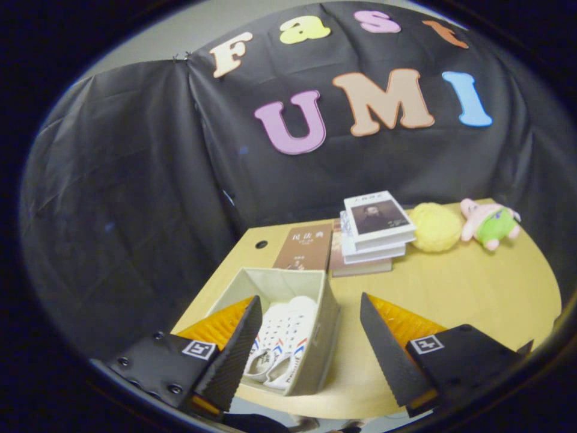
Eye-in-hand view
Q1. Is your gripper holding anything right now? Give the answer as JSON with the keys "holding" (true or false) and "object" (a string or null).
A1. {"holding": false, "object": null}

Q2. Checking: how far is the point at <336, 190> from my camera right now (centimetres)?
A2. Estimated at 91.4 cm.

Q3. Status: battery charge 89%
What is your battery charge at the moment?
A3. My battery charge is at 89%.

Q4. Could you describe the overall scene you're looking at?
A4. A light wooden table stands in front of a black cloth backdrop with colourful letters spelling "Fast UMI". On the table are an open box with white shoes inside, some books, a fluffy yellow ball and a pink and green plush toy. Two gripper fingers with orange inner surfaces reach in from the bottom of the view.

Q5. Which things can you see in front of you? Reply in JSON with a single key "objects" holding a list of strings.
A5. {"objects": ["open box", "white shoes", "books", "yellow fluffy ball", "pink and green plush toy", "wooden table", "black cloth backdrop", "colourful letters"]}

